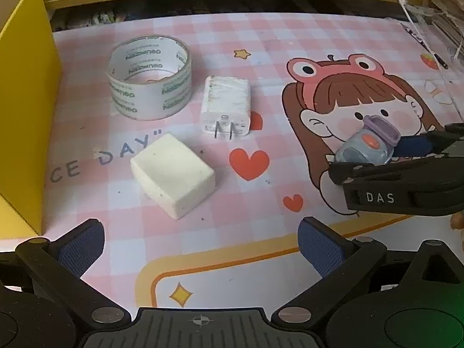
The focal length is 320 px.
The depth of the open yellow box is 19 centimeters.
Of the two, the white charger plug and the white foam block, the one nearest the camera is the white foam block.
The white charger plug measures 4 centimeters across.
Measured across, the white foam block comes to 6 centimeters.
